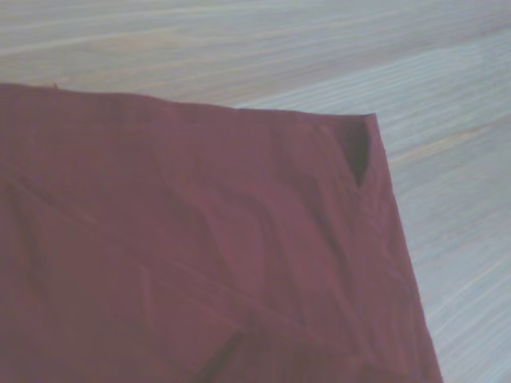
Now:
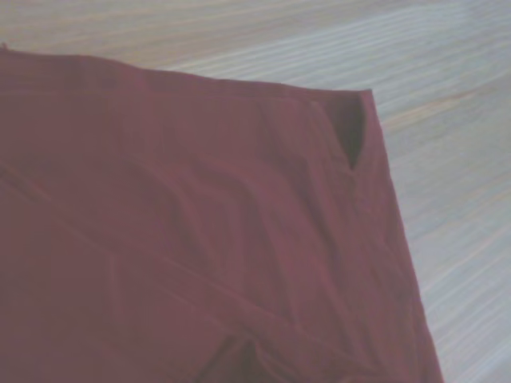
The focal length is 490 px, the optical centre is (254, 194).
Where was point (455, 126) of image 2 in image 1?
[472, 157]
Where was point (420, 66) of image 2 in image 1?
[442, 103]
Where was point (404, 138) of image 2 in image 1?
[428, 167]
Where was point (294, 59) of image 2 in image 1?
[334, 97]
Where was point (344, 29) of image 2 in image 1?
[377, 70]
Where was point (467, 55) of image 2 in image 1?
[483, 92]
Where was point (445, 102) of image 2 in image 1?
[464, 135]
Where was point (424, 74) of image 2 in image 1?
[445, 110]
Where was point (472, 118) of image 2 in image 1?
[487, 149]
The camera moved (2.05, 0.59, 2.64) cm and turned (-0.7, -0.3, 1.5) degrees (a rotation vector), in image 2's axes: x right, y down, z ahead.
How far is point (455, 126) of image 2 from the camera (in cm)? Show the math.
In image 1: (472, 157)
Lens distortion: small
Without the rotation = (472, 157) rotated by (0.7, 0.3, -1.5) degrees = (474, 145)
Shift in x = 474 - 455 = 19 px
Pixels from centre = 474 - 254 = 220 px
Depth = (focal length * move right - pixels from centre * move ahead) / shift = (490 * 2.05 - 220 * 2.64) / 19 = (1004.5 - 580.8) / 19 = 423.7 / 19 = 22.3 cm
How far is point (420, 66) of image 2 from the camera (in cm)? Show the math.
In image 1: (442, 103)
Lens distortion: small
Without the rotation = (442, 103) rotated by (0.7, 0.3, -1.5) degrees = (443, 92)
Shift in y = 92 - 66 = 26 px
Pixels from centre = 92 - 194 = -102 px
Depth = (focal length * move down - pixels from centre * move ahead) / shift = (490 * 0.59 - (-102) * 2.64) / 26 = (289.1 - (-269.28)) / 26 = 558.38 / 26 = 21.5 cm
